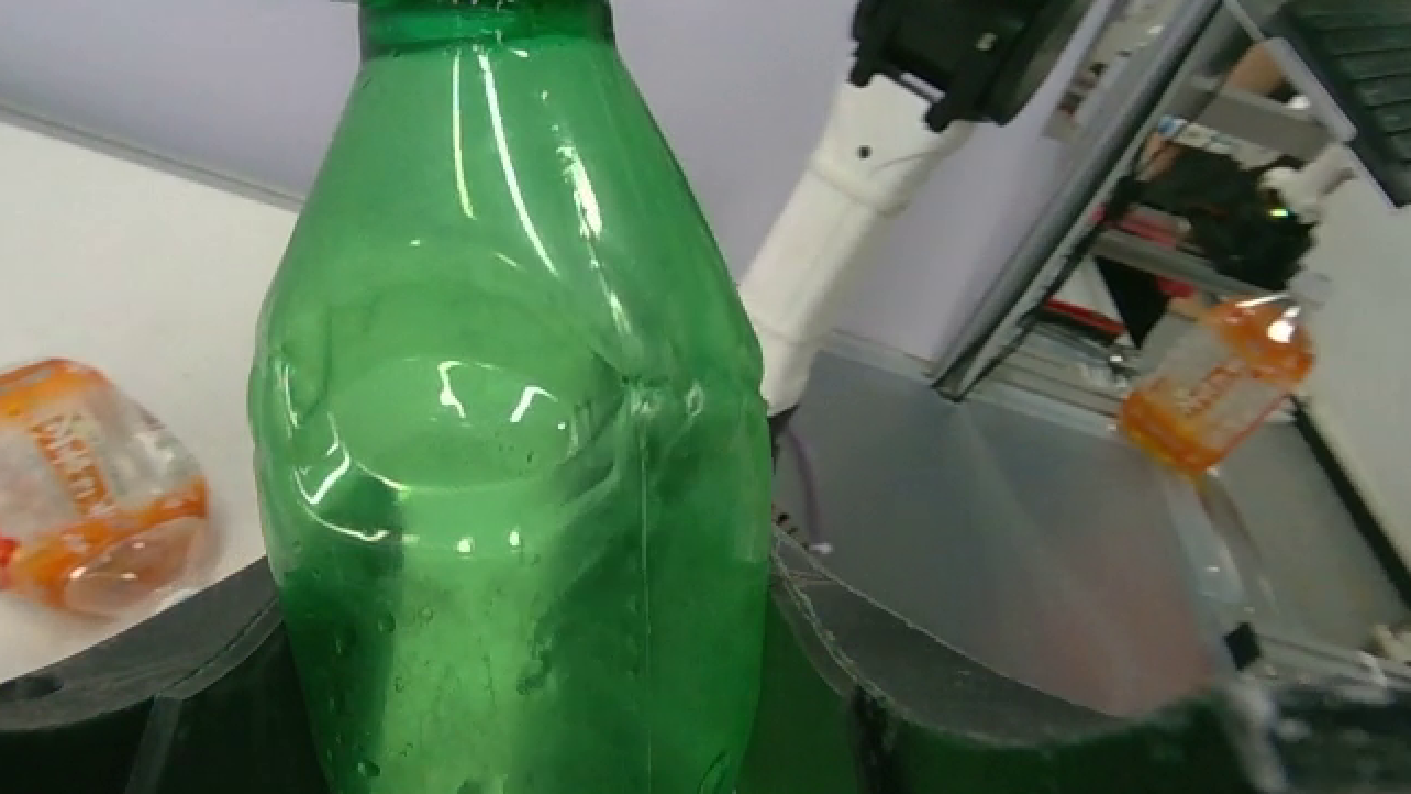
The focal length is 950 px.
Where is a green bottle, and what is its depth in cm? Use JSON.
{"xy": [508, 407], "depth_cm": 8.3}
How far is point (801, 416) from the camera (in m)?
0.82
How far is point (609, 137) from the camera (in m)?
0.09
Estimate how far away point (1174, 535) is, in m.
0.84
